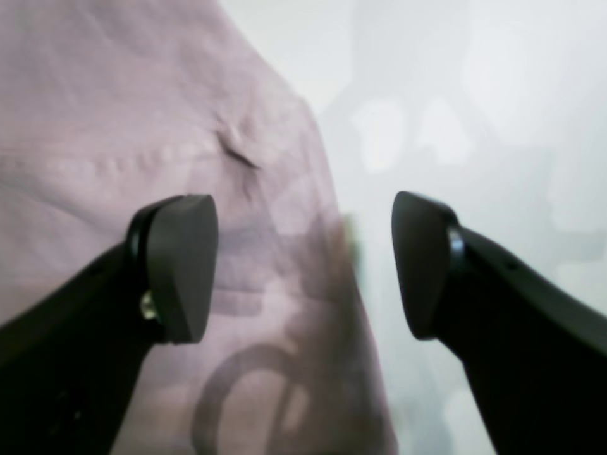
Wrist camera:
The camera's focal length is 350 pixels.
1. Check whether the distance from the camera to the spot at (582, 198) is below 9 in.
yep
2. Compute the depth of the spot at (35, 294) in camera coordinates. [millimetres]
138 mm
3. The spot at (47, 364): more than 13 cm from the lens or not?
nope
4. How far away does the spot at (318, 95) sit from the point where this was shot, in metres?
0.129 m
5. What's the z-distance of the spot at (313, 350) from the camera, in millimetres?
142 mm
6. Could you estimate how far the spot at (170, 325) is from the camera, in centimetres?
8.3 cm
